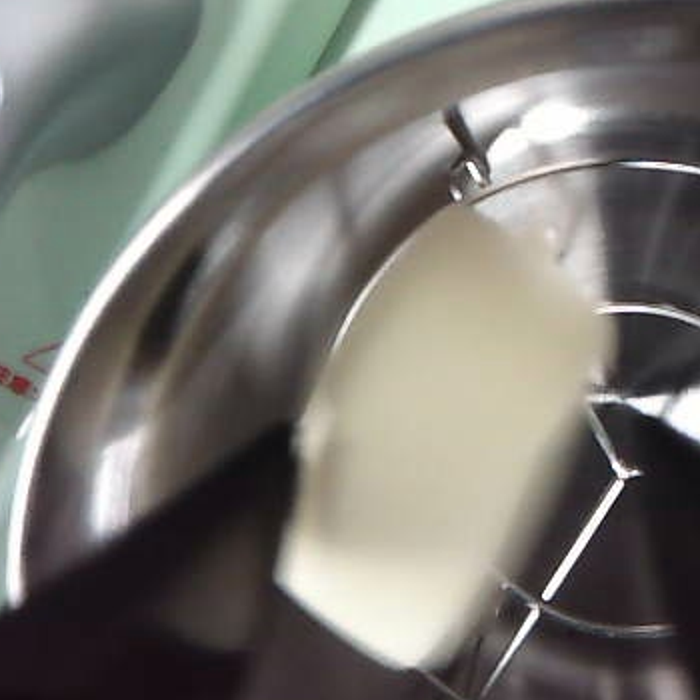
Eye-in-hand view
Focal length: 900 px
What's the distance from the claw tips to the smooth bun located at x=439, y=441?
12 millimeters
